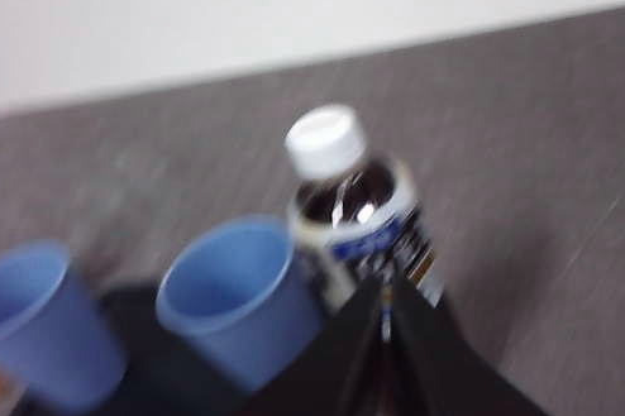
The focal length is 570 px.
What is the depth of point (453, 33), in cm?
75.5
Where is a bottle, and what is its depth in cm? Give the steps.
Location: (354, 211)
Endpoints: (291, 231), (415, 195)
Apparent size = sqrt((415 - 291)^2 + (231 - 195)^2) = 129 px
True size: about 6.0 cm
Distance = focal length * true size / apparent size = 570 * 6.0 / 129 = 26.5 cm
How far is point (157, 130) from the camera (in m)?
0.770
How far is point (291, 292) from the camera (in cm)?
32.6
